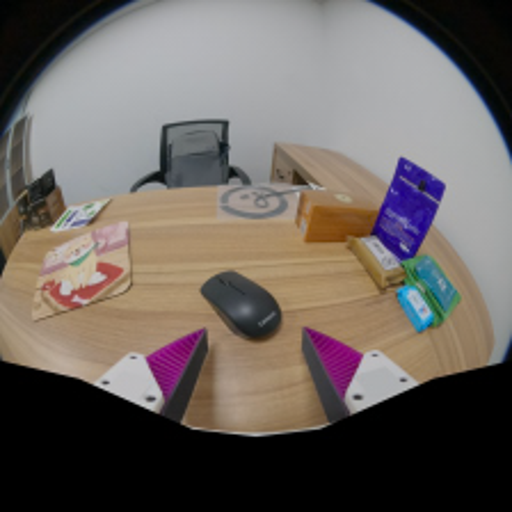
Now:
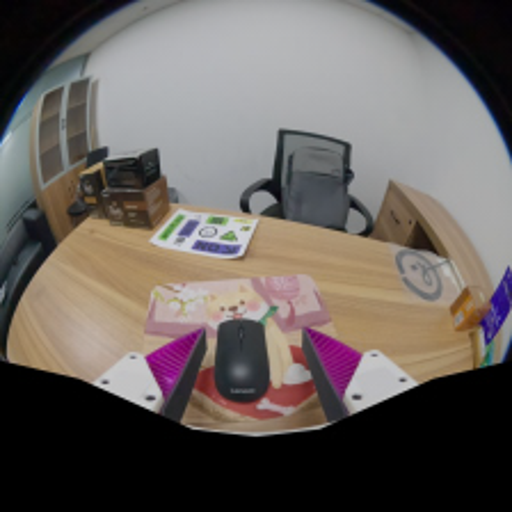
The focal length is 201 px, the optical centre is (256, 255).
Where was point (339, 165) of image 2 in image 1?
[213, 142]
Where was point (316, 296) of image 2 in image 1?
[125, 231]
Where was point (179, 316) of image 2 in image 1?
[54, 261]
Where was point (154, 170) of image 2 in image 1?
[51, 183]
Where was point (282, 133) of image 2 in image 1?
[165, 128]
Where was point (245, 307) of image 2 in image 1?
[83, 247]
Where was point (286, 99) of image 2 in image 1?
[175, 97]
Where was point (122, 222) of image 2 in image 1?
[39, 226]
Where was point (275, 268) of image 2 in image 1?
[108, 222]
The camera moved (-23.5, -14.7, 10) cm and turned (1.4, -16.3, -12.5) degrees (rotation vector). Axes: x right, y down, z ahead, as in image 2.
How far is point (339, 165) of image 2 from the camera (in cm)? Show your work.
In image 1: (213, 142)
Lens distortion: too large to triangulate
Depth by eye ≈ 85.8 cm
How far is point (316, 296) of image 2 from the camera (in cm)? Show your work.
In image 1: (125, 231)
Lens distortion: too large to triangulate
Depth by eye ≈ 29.8 cm
